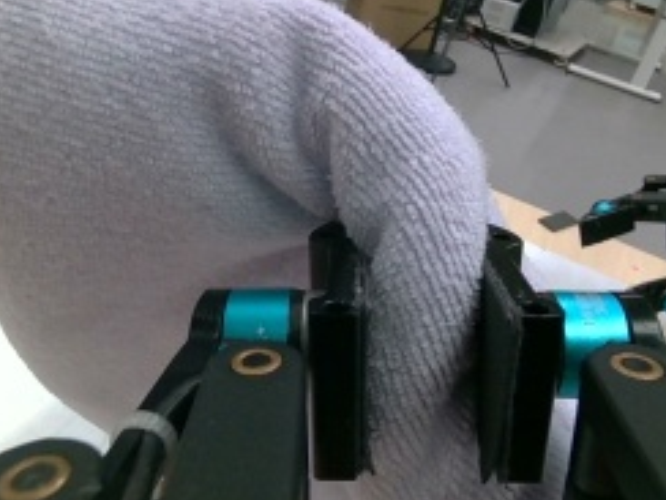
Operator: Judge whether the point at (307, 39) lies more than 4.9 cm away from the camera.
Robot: yes
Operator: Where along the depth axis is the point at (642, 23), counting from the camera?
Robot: 401.6 cm
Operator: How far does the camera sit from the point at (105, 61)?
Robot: 11.0 cm
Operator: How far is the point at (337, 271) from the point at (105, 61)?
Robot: 6.2 cm
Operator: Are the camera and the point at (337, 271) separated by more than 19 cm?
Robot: no
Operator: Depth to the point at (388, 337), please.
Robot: 8.7 cm
